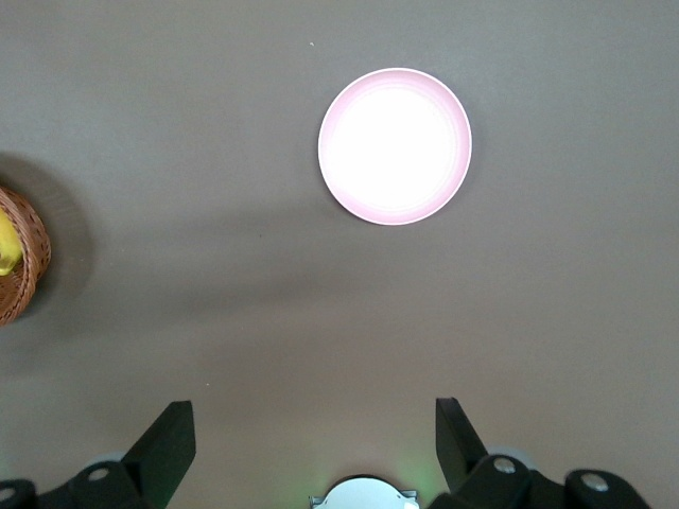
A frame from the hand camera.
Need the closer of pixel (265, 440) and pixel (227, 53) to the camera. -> Pixel (227, 53), it seems.
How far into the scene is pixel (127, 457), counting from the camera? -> The camera is 11.5 cm from pixel (127, 457).
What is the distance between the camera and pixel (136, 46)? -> About 52.7 cm.
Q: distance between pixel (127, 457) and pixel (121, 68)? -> ~56.6 cm
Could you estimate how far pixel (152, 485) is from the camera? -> Close to 11.7 cm.
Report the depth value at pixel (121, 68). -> Pixel (121, 68) sits about 53.4 cm away.
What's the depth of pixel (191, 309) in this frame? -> Roughly 61.6 cm from the viewpoint.
